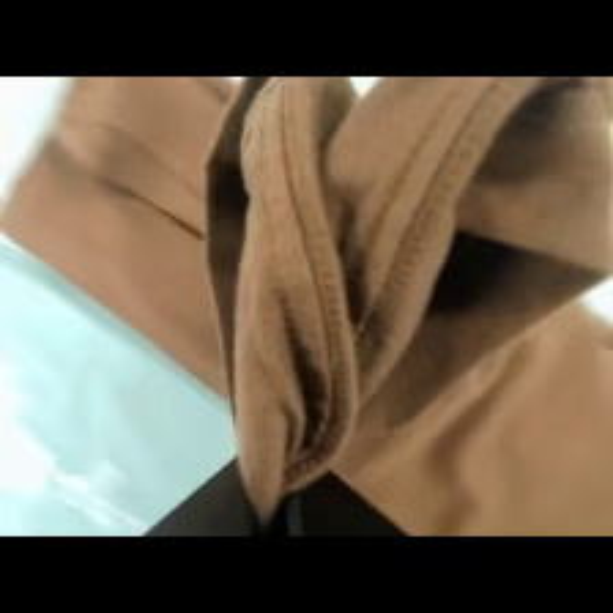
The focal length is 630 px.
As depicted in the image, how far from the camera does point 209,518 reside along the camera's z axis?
0.454ft

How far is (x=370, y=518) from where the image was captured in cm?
14.1
